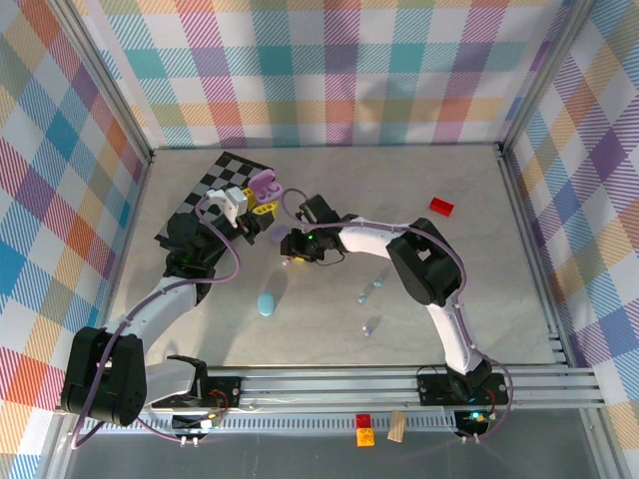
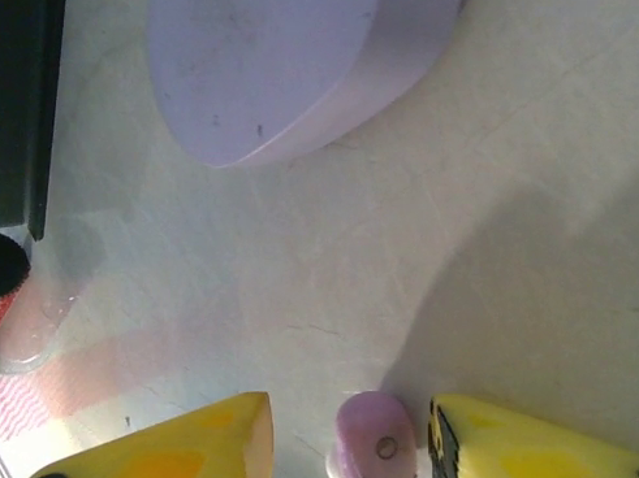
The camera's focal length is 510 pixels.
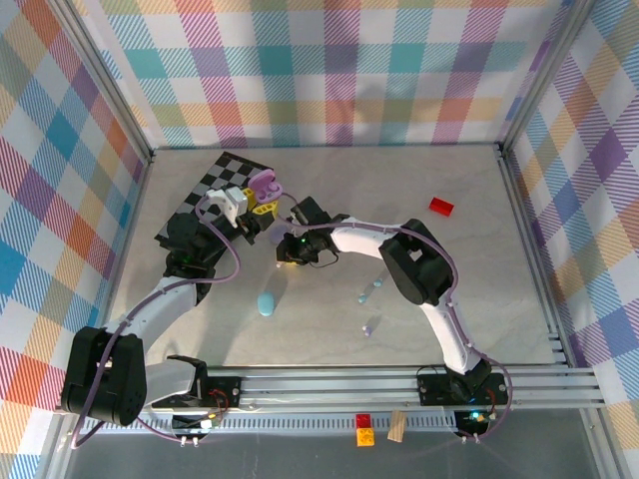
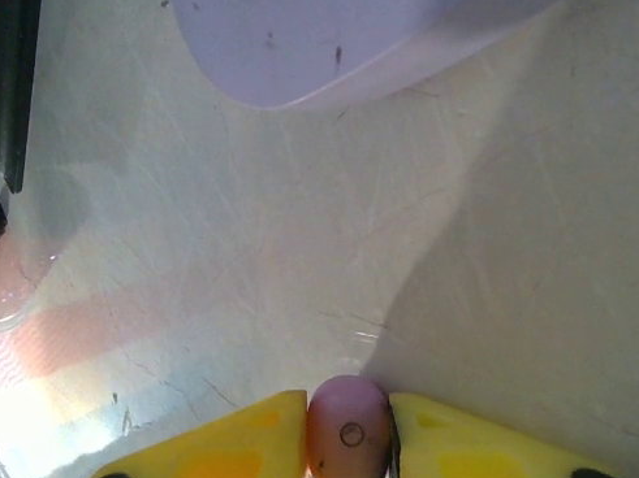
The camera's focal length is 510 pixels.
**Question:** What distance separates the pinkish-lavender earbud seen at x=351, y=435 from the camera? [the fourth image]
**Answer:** about 82 millimeters

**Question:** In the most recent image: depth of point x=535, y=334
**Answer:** about 71 millimeters

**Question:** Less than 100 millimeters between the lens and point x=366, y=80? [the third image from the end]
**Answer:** yes

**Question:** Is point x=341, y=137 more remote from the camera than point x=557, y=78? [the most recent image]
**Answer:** yes

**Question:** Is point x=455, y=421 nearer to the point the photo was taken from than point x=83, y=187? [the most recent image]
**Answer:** yes

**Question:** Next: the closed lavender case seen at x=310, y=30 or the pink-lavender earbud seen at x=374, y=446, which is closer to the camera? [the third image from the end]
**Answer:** the closed lavender case

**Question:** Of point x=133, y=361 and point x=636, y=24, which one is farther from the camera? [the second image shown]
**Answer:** point x=133, y=361

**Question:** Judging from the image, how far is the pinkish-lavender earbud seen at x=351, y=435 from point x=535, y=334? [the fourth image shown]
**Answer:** about 33 millimeters

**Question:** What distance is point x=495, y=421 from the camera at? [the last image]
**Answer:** about 79 millimeters

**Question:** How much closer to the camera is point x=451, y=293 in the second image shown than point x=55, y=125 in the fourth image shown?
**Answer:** 86 millimeters

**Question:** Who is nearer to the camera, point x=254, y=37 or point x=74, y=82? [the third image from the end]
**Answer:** point x=254, y=37

